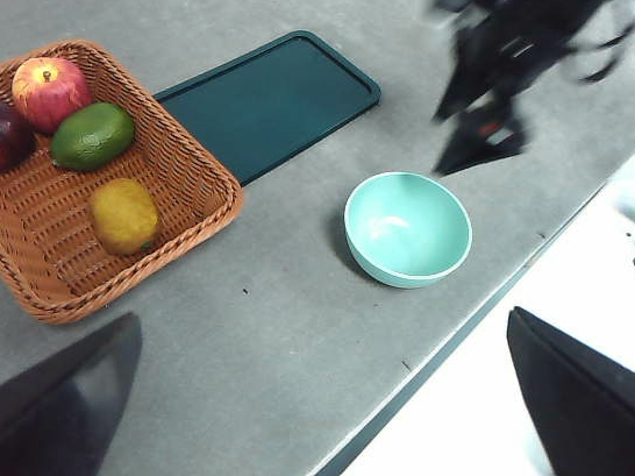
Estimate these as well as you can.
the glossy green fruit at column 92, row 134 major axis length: 3.3 in
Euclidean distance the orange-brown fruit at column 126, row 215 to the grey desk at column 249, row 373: 6.7 in
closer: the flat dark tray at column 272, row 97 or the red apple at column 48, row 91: The red apple
